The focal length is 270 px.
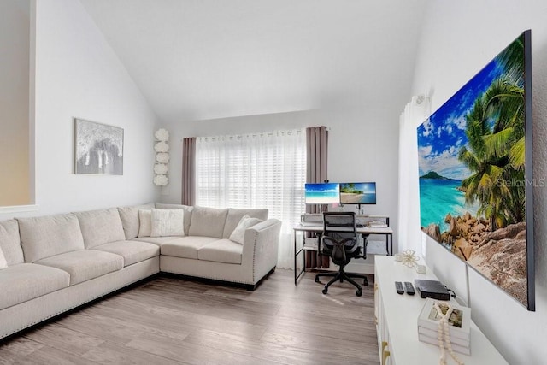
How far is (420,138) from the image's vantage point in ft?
6.48

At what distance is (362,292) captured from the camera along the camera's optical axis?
3047 millimetres

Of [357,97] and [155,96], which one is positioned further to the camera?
[155,96]

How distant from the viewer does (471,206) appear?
1170 millimetres

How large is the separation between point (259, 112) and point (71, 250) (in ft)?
9.83

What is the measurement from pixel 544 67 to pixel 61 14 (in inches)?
175

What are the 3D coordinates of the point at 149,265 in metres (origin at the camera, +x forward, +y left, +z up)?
(3.39, 1.55, -1.04)

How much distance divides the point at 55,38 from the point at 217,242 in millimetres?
3076

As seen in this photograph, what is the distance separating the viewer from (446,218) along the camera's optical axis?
1.46 metres

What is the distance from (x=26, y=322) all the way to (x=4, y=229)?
951 millimetres

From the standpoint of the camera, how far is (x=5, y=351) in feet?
6.47

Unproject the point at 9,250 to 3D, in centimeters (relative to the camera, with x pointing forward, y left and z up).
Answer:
(253, 246, -63)

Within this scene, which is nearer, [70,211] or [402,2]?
[402,2]

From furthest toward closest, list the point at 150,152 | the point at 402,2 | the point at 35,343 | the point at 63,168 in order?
the point at 150,152
the point at 63,168
the point at 402,2
the point at 35,343

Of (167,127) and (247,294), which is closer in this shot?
(247,294)

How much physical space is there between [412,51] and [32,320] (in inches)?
177

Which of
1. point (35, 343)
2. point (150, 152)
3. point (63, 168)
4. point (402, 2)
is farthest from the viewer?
point (150, 152)

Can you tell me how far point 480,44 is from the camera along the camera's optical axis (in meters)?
1.42

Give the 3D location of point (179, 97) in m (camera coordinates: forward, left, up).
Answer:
(4.30, 1.49, 1.36)

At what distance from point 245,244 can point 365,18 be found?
9.07 ft

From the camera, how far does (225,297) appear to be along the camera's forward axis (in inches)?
116

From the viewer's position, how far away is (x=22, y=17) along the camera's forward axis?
10.9 feet

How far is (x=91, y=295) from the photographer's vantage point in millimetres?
2697
